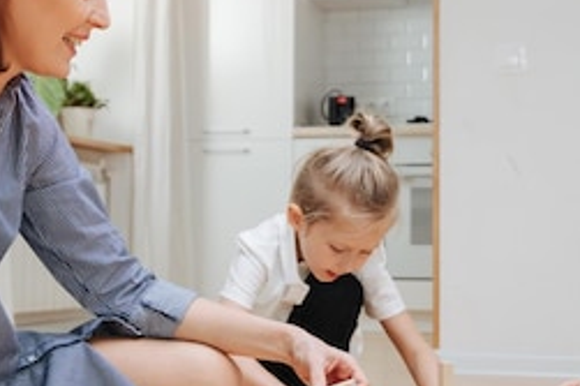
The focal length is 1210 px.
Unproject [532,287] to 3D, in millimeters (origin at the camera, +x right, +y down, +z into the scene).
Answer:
(723, 282, 3611)

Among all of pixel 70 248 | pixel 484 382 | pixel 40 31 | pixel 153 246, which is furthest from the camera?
pixel 153 246

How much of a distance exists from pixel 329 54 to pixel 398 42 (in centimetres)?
36

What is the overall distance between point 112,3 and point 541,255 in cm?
259

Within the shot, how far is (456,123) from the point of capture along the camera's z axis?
3.69m

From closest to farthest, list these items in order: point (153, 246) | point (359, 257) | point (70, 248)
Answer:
point (70, 248) < point (359, 257) < point (153, 246)

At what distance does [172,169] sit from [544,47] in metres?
2.06

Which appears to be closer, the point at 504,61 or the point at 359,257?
the point at 359,257

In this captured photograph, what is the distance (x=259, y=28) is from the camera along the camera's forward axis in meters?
5.59

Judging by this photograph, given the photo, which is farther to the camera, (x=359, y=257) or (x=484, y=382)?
(x=484, y=382)

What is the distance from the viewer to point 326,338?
2389 millimetres

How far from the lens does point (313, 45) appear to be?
5.96 meters

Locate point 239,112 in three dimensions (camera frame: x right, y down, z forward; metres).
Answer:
(-0.23, -0.37, 5.57)

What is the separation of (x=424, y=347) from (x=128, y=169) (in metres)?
3.37

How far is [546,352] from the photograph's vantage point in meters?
3.59

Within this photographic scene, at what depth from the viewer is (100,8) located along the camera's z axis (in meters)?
1.40

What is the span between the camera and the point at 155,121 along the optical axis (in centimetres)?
508

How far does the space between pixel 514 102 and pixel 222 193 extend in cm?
216

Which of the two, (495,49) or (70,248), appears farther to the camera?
(495,49)

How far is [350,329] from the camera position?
243 centimetres

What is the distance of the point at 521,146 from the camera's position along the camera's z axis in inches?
143

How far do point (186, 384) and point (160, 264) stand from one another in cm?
345

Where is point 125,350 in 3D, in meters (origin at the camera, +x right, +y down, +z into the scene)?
(-0.22, 0.21, 1.61)
